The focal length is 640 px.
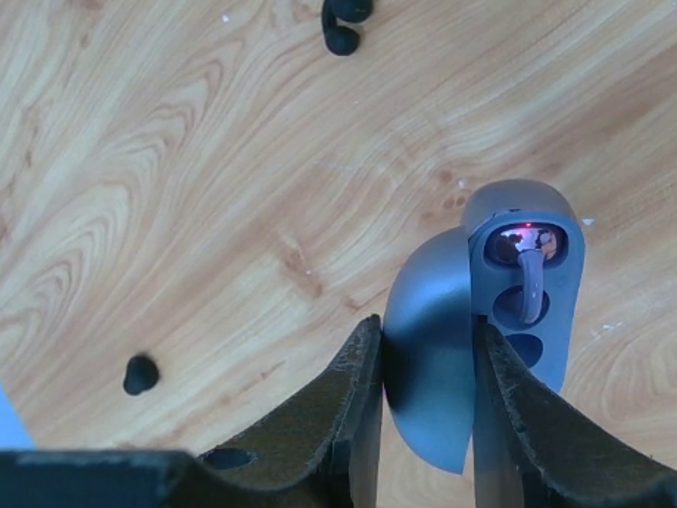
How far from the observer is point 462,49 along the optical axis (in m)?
0.23

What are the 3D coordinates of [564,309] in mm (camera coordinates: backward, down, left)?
(-142, 13, -52)

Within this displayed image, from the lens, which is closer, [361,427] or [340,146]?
[361,427]

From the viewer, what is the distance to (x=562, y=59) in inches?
8.27

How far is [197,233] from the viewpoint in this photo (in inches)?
13.54

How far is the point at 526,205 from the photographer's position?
131 mm

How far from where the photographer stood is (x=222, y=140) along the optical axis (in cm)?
31.6

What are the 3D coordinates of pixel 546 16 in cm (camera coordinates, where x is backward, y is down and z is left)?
(-21.0, -8.1, -7.1)

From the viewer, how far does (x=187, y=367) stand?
14.85 inches

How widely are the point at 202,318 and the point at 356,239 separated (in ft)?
0.39

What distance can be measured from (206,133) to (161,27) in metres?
0.05

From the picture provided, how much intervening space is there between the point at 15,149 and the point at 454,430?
37.7cm

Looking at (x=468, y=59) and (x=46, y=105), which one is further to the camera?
(x=46, y=105)

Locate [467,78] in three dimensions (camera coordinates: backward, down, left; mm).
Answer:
(-233, -65, -48)

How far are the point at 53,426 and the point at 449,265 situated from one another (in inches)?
17.52

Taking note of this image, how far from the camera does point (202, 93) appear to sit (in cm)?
31.7

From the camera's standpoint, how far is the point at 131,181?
36.4 cm

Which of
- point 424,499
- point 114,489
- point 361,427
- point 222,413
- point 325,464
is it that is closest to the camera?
point 114,489

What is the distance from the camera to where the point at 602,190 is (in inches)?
8.35

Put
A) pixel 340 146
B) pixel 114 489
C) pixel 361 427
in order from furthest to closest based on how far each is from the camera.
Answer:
pixel 340 146, pixel 361 427, pixel 114 489

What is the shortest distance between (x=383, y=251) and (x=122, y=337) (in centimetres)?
20.6

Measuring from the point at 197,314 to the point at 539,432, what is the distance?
296 mm
